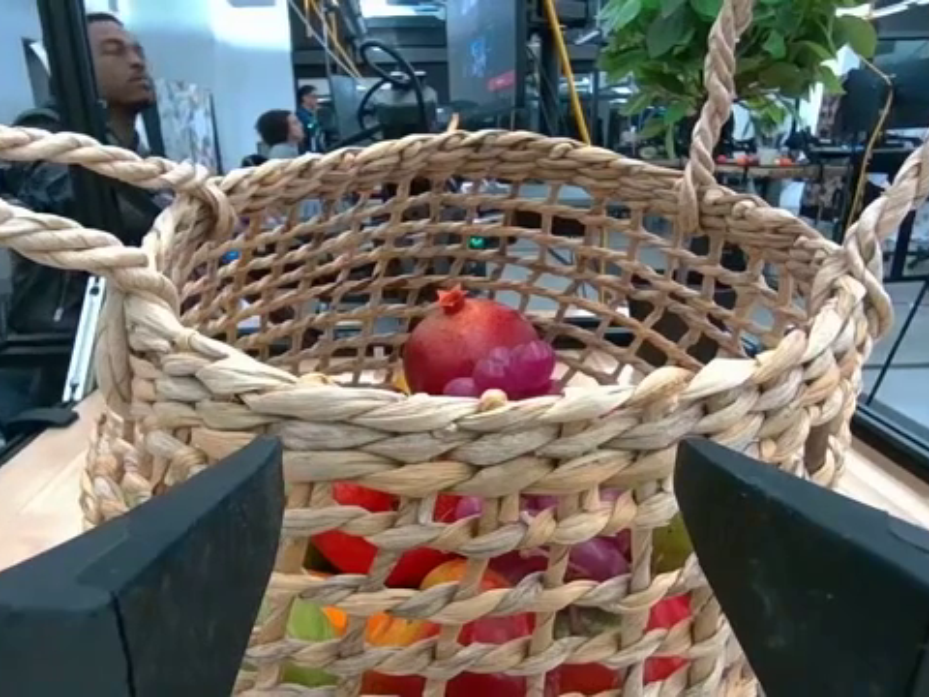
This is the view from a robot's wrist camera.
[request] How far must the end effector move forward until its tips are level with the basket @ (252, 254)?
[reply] 22.2 centimetres
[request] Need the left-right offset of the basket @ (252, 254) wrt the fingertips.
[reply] Left: 10.2 centimetres
